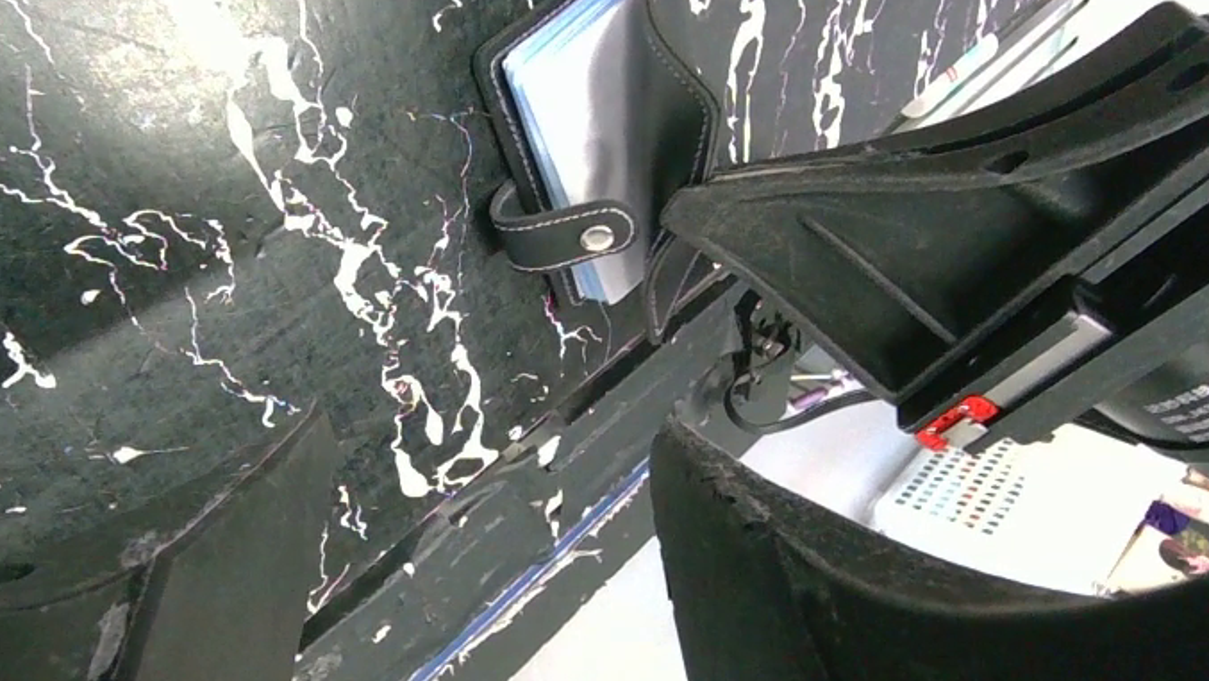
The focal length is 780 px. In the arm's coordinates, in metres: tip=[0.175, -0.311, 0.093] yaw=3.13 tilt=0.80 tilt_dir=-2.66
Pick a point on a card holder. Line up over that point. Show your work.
Card holder: pixel (640, 99)
Spot straight below the gripper: (284, 290)
Gap right in the picture ≈ 0.090 m
Gap up in the picture ≈ 0.042 m
Picture right, in the arm's axes = (cos(yaw), sin(yaw)) = (cos(3.13), sin(3.13)) = (-1.000, 0.012)
Picture up, in the arm's axes = (-sin(yaw), cos(yaw)) = (-0.012, -1.000)
Move = gap right × picture right + gap up × picture up = 0.090 × (-1.000, 0.012) + 0.042 × (-0.012, -1.000) = (-0.091, -0.041) m
Goal = tip + move = (0.175, -0.311) + (-0.091, -0.041) = (0.084, -0.352) m
Length of the move = √((-0.091)² + (-0.041)²) = 0.100 m
Lined up before the move (within 0.02 m)? 0.100 ≥ 0.02, so no
